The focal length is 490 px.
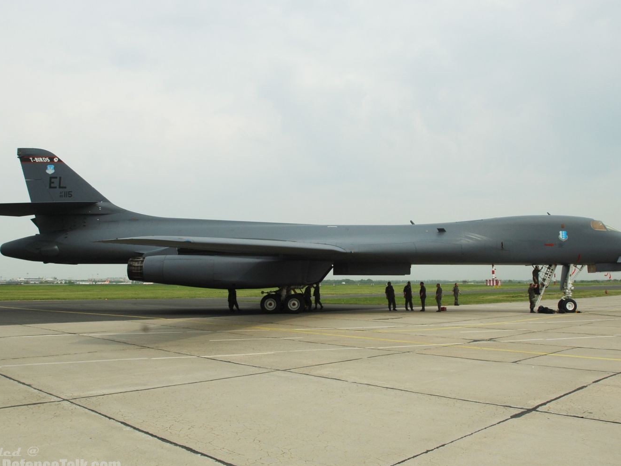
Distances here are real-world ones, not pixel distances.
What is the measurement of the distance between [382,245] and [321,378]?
1031cm

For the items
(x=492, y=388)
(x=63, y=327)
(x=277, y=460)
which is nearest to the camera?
(x=277, y=460)

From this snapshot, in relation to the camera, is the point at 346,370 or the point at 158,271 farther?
the point at 158,271

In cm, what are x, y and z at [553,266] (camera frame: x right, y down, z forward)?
(814, 114, 1614)

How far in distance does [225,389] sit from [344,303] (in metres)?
17.9

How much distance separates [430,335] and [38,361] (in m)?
6.92

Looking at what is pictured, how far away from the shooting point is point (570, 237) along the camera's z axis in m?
15.5

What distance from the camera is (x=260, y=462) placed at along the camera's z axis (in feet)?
10.5

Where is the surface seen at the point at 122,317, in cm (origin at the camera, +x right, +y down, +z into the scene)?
(-578, 262, 1533)

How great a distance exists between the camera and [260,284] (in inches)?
593

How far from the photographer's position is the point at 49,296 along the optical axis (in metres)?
32.6

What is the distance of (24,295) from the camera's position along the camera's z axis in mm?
36631

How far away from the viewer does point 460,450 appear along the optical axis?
11.0 ft

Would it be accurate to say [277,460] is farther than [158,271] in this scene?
No

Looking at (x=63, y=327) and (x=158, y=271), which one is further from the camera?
(x=158, y=271)

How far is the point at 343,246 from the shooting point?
15.6m

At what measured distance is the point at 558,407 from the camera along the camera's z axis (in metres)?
4.35

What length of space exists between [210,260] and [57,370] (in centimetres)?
838

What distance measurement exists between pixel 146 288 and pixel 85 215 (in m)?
47.9

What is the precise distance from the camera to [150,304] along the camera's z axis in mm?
23297

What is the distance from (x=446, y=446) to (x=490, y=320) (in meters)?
10.7

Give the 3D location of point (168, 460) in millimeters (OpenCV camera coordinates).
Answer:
(-931, 1492, 3251)

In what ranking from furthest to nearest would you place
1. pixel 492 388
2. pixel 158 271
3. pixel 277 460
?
1. pixel 158 271
2. pixel 492 388
3. pixel 277 460
